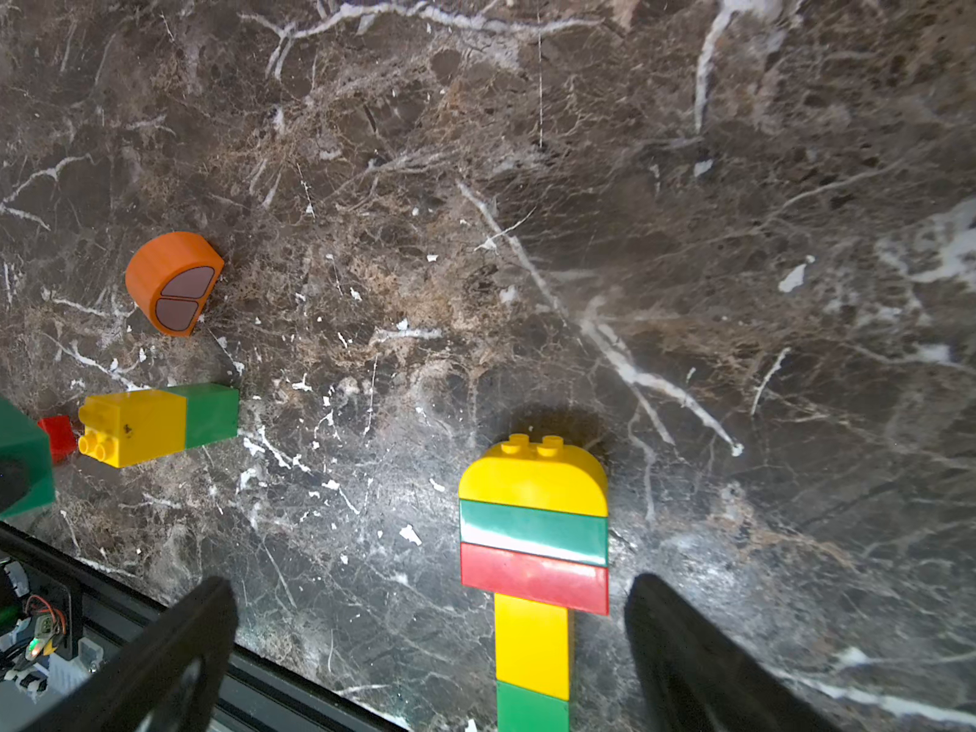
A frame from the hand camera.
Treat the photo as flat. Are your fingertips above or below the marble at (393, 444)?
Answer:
In the photo, the fingertips are below the marble at (393, 444).
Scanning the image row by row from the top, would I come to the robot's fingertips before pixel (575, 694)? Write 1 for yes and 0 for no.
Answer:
1.
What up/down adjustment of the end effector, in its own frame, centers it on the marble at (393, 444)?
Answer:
It's 2.3 in down.
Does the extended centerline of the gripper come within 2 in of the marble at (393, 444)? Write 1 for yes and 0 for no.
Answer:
0
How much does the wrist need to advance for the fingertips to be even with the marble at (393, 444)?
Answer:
Roughly 5.2 in ahead of the tips.
